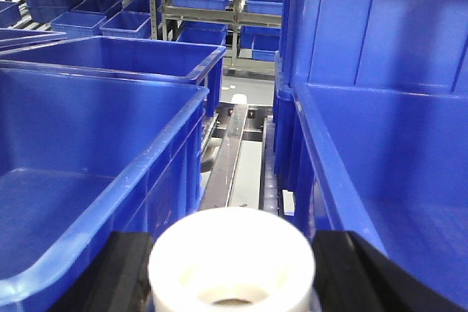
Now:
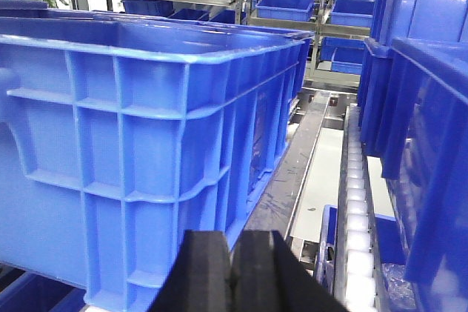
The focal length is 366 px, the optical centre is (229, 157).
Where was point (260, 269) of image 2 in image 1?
on the gripper
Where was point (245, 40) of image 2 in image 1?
[148, 86]
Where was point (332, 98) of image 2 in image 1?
[250, 111]
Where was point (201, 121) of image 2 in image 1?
hidden
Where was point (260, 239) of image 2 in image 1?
on the gripper
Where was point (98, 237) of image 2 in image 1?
out of view
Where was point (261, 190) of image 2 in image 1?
hidden
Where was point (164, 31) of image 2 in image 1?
[55, 78]
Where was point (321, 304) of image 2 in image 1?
on the gripper
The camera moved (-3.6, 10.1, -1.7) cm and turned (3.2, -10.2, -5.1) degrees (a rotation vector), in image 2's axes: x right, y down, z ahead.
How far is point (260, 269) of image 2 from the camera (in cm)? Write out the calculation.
Match in image 1: it moves with the camera, so can't triangulate
Depth ≈ 9.3 cm
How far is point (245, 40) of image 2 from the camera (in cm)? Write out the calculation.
Match in image 1: (148, 86)
Lens distortion: small
With the camera's turn undone = (148, 86) rotated by (-3.2, 10.2, 5.1) degrees = (220, 104)
Parallax in y = 104 − 40 = 64 px
Pixels from centre = 104 − 157 = -53 px
Depth = (focal length × move down − pixels from centre × move ahead) ÷ parallax = (366 × 10.1 − (-53) × (-1.7)) ÷ 64 = (3696.6 − 90.1) ÷ 64 = 3606.5 ÷ 64 = 56.4 cm
